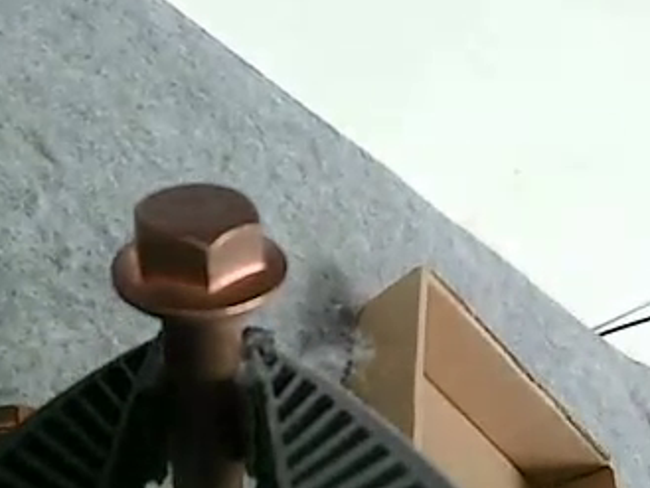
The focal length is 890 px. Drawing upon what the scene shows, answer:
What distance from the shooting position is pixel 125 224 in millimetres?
314

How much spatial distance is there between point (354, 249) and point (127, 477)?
1.180ft

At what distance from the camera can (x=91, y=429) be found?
10.7 centimetres

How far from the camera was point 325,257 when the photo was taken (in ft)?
1.408

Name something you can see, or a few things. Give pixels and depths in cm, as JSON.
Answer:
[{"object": "copper bolt", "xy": [200, 261], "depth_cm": 10.7}]

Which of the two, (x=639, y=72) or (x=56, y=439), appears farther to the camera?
(x=639, y=72)

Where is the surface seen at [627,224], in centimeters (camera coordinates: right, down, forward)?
(20.6, -1.4, 64.7)

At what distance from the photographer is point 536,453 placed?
458 mm

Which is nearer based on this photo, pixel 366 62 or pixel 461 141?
pixel 366 62

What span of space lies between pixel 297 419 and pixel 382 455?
11mm

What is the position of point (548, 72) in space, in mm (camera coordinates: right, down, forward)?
(126, -98, 529)

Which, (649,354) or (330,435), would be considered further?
(649,354)

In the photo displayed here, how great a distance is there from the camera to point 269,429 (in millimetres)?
108

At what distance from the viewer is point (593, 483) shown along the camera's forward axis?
17.87 inches

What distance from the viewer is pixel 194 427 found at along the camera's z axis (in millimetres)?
114

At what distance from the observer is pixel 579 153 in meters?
0.585

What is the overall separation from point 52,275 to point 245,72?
236 mm
